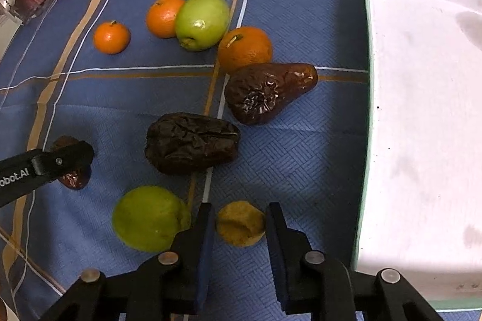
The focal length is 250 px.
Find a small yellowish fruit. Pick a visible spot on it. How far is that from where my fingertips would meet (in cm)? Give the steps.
Where the fingertips would meet: pixel (239, 214), depth ≈ 12.9 cm
Small yellowish fruit: pixel (240, 224), depth ≈ 12.2 cm
Forward = object depth - fingertip depth = 12.2 - 12.9 = -0.7 cm
Right of the fingertips ≈ 0.1 cm
Down from the fingertips ≈ 0.3 cm
Straight-line distance = √(forward² + right² + down²) = √((-0.7)² + 0.1² + 0.3²) = 0.8 cm
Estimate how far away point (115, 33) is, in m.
0.195
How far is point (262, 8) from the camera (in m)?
0.180
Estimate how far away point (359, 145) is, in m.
0.131
